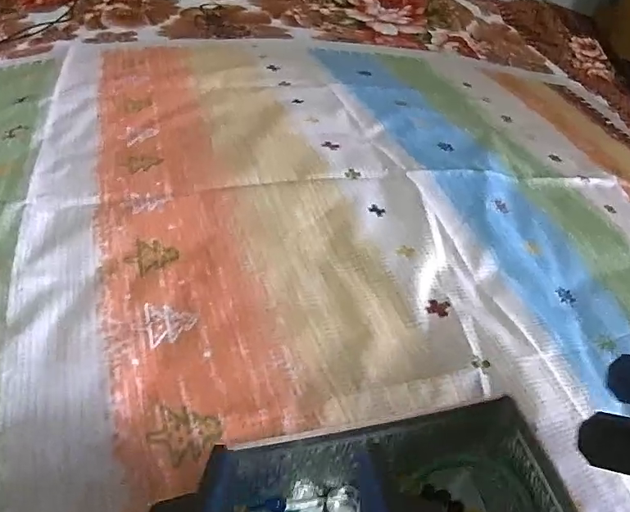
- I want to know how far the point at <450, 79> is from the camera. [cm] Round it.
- 78 cm
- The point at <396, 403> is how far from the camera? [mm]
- 280 mm
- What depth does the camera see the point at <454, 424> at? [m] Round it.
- 0.21 m
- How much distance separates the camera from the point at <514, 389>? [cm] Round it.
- 30 cm
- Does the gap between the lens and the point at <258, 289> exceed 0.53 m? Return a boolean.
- False
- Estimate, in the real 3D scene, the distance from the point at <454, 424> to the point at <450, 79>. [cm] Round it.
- 70 cm
